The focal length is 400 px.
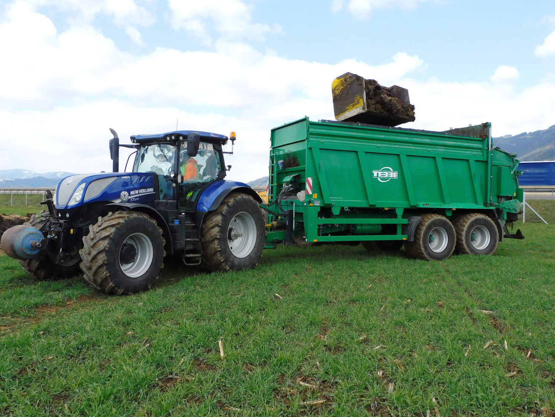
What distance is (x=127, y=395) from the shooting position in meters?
2.90

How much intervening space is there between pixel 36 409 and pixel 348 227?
688cm

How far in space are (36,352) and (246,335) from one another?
187cm

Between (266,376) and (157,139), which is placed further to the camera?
(157,139)

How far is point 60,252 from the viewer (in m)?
5.53

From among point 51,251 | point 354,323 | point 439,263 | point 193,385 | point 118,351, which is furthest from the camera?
point 439,263

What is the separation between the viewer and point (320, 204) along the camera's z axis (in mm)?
8096

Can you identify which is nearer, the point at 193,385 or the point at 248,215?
the point at 193,385

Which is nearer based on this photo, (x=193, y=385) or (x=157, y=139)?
(x=193, y=385)

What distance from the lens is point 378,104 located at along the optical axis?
8.89 meters

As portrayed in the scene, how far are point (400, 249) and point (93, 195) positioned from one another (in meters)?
7.98

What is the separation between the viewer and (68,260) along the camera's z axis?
572cm

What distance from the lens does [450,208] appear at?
31.0ft

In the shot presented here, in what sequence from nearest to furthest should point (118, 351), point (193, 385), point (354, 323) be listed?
point (193, 385) → point (118, 351) → point (354, 323)

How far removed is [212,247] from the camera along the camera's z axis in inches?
267

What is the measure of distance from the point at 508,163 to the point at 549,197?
1682 centimetres

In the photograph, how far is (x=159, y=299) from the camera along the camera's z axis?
518 cm

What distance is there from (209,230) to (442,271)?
4.48m

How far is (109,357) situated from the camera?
3480mm

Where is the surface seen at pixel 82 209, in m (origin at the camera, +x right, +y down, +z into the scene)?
(-2.87, 0.01, 5.85)

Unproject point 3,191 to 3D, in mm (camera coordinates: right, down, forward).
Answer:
(-23390, -1461, 34050)

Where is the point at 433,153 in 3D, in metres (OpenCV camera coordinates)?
(3.67, -1.30, 9.29)

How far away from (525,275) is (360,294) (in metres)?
3.59
